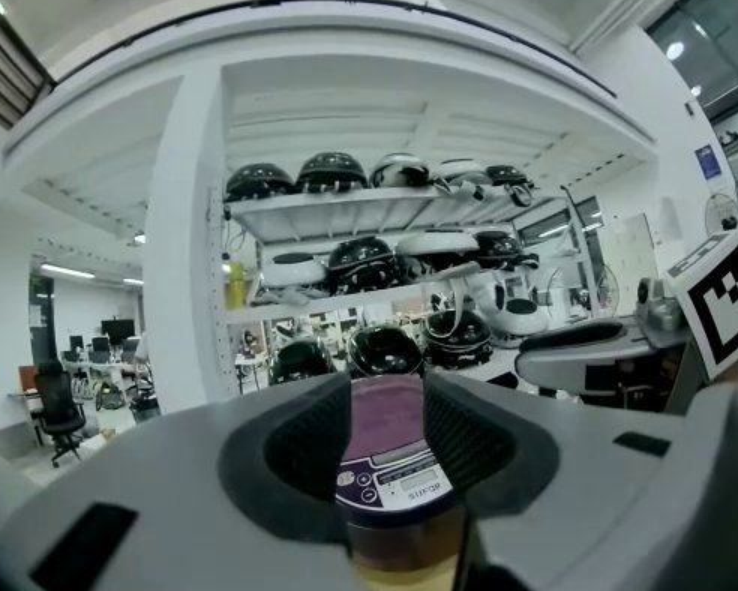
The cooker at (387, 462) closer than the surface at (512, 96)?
yep
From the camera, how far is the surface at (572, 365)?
4.7 inches
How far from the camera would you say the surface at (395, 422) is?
17.1 inches
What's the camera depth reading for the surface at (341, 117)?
58.9 inches
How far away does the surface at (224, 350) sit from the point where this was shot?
30.3 inches
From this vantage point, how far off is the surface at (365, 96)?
51.5 inches
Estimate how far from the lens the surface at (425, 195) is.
35.2 inches
